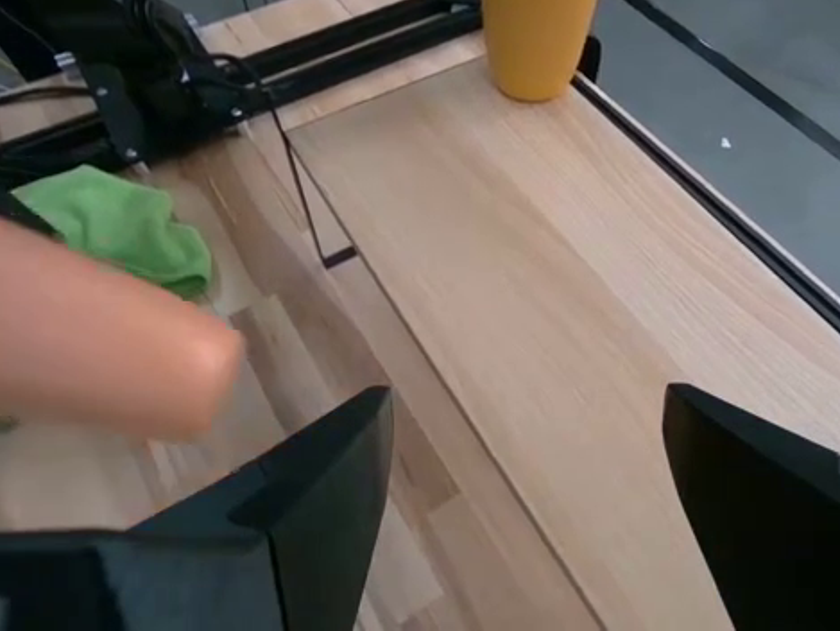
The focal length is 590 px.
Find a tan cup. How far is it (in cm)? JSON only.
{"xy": [538, 15], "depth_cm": 36.9}
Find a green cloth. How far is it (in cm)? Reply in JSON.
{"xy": [108, 212], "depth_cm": 51.2}
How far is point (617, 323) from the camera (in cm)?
32.6
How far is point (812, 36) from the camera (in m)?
2.146
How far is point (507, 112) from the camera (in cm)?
41.9
